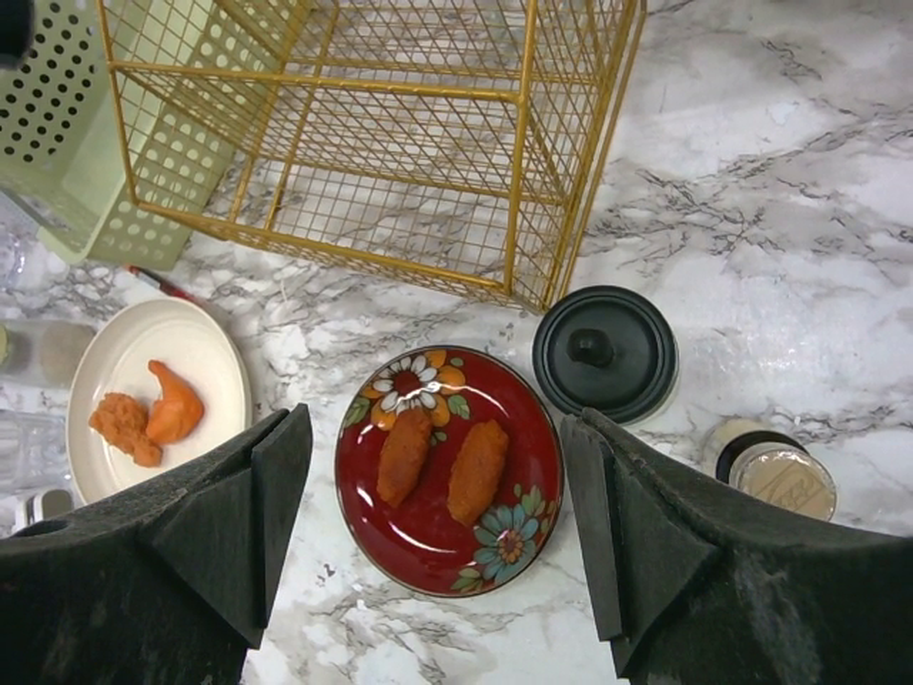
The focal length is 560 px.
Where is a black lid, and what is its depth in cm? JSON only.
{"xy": [604, 348], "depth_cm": 21.2}
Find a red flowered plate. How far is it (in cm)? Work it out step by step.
Position in the image: (442, 557)
Edges: (449, 347), (449, 595)
Span in the image = 595 − 347 = 248 px
Physical span ≈ 15.8 cm
Depth = focal length × physical span / span in the image = 560 × 15.8 / 248 = 35.7 cm
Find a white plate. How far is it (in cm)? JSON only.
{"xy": [173, 331], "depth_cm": 47.6}
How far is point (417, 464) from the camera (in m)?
0.36
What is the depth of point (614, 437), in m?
0.12
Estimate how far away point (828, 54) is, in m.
0.32
